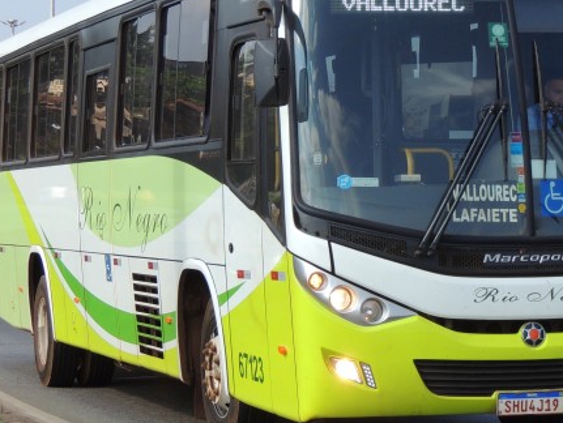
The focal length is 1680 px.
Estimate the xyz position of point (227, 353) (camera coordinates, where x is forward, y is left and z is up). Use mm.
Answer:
(10562, 336, -890)

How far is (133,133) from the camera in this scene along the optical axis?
1305 cm

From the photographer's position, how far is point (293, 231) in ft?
30.8

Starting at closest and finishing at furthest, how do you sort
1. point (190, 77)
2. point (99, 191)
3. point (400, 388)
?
point (400, 388)
point (190, 77)
point (99, 191)

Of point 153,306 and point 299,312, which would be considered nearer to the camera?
point 299,312

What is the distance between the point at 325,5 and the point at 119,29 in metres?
4.42

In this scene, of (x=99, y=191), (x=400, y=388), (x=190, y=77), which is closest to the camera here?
(x=400, y=388)

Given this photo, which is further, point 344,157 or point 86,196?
point 86,196

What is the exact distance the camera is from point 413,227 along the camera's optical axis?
364 inches

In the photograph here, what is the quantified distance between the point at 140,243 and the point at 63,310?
2.95 metres

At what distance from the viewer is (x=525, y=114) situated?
9436 millimetres

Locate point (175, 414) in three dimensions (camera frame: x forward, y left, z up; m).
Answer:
(13.73, 0.86, -1.66)

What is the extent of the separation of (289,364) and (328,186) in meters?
1.03

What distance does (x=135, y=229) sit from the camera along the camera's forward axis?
12.9 m

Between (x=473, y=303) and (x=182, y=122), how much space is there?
329cm

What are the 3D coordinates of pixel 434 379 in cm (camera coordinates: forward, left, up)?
(920, -84, -92)

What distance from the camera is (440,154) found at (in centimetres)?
937

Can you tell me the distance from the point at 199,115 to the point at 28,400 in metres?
4.41

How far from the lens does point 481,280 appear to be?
9.21 metres

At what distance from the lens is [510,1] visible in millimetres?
9690

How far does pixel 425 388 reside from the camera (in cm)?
920

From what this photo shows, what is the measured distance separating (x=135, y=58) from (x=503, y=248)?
191 inches

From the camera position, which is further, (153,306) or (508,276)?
(153,306)
